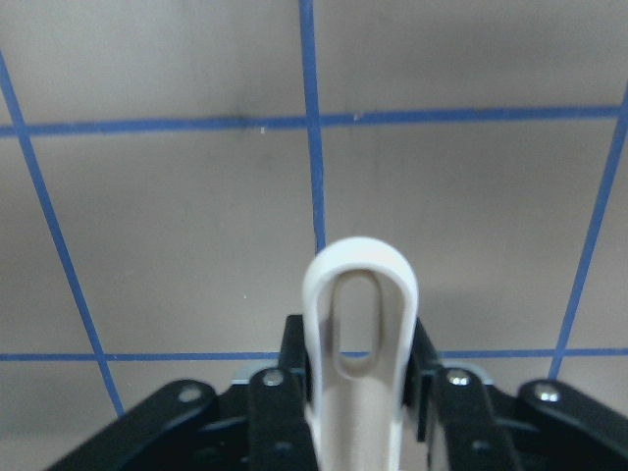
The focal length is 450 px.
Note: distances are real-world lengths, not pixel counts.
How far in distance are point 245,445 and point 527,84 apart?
32.0 cm

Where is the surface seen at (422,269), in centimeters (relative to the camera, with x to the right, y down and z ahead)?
(9.2, 3.1, 40.0)

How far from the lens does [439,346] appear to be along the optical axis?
43.7 cm

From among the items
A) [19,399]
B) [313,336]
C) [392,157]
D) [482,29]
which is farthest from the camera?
[19,399]

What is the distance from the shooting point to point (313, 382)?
134 millimetres

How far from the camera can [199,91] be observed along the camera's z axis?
1.109ft

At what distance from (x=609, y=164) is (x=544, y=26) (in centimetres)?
12.2

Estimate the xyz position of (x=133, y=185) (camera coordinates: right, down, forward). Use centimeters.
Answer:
(-15.1, -4.0, 37.3)

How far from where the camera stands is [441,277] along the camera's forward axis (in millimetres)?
403

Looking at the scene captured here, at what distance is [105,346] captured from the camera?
452 mm

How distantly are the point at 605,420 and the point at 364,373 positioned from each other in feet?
0.24

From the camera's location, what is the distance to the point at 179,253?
0.40m

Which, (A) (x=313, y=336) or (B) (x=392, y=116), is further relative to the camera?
(B) (x=392, y=116)

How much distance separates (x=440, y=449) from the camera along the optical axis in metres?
0.09

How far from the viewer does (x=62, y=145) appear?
14.15 inches

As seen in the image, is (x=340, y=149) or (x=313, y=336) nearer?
(x=313, y=336)

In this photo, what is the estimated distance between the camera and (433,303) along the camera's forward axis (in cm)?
41.6

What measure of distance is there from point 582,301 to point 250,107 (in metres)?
0.34

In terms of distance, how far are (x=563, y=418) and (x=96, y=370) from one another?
18.68 inches

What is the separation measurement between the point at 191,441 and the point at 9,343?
1.500 ft

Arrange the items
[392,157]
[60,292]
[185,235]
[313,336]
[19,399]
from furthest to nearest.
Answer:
[19,399]
[60,292]
[185,235]
[392,157]
[313,336]

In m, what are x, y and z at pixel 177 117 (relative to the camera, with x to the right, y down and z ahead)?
(-0.108, -0.089, 0.347)

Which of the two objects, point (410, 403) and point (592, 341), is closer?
point (410, 403)
